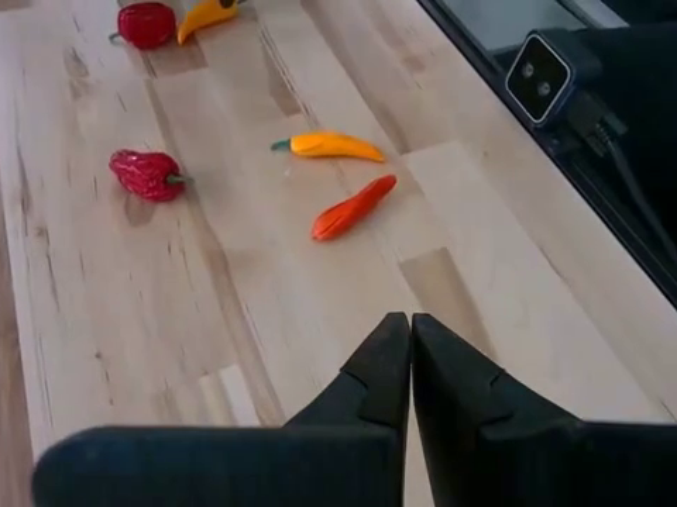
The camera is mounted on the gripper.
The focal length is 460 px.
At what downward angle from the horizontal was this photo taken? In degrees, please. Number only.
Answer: 59
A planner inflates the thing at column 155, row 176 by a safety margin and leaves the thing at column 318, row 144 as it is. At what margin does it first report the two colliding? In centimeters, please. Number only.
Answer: 5.3
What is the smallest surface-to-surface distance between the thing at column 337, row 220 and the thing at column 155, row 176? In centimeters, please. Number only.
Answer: 7.7
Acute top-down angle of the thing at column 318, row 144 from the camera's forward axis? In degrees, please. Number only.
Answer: 89
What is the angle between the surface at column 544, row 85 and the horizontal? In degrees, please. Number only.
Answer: 82
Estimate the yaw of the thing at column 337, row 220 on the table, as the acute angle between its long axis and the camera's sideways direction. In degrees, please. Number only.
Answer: 37
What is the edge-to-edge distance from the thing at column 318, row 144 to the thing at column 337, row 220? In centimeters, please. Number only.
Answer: 1.9
